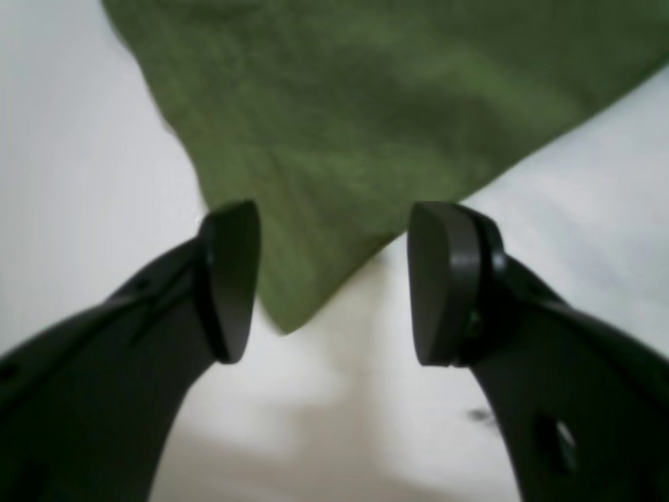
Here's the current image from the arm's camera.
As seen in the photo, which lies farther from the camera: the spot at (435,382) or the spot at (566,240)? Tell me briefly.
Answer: The more distant is the spot at (435,382).
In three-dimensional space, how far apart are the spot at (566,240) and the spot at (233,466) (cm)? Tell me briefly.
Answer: I'd say 18.6 cm.
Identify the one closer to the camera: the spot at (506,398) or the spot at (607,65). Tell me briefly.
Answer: Pretty sure it's the spot at (506,398).
